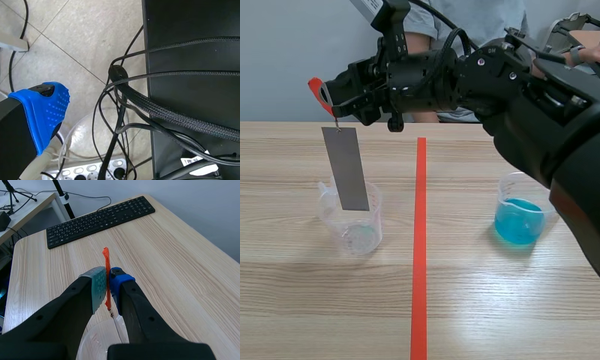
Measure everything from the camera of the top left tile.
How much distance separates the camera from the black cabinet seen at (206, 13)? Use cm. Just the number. 28.2
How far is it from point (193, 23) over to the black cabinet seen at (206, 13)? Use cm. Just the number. 2.1
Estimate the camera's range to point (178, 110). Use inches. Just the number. 11.6
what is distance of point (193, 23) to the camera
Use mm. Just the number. 284
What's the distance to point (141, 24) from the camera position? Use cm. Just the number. 77.8
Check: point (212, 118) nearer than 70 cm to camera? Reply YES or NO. YES
